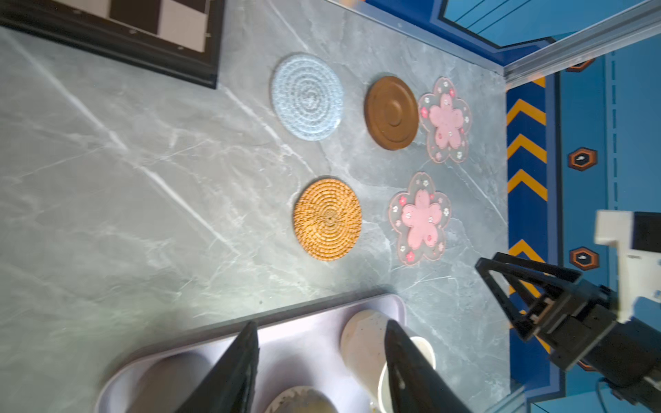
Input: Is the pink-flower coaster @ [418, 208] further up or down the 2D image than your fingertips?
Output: The pink-flower coaster @ [418, 208] is further up in the 2D image.
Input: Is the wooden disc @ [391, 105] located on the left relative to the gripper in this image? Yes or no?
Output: No
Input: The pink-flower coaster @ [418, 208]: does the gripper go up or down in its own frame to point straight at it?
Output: Move the gripper down.
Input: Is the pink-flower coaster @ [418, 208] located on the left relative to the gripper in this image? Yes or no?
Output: No
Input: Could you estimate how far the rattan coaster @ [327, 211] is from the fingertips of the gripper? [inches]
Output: About 9.1 in straight-line.
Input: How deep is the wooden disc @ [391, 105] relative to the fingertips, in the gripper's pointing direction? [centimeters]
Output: Close to 34.0 cm.
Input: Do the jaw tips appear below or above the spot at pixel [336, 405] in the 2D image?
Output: In the 2D image, the jaw tips are above the spot at pixel [336, 405].
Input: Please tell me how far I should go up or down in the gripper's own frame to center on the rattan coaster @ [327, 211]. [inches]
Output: The gripper should go 2.7 in down.
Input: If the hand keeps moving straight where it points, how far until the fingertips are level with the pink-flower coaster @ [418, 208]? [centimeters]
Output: 29.9 cm along the approach axis.
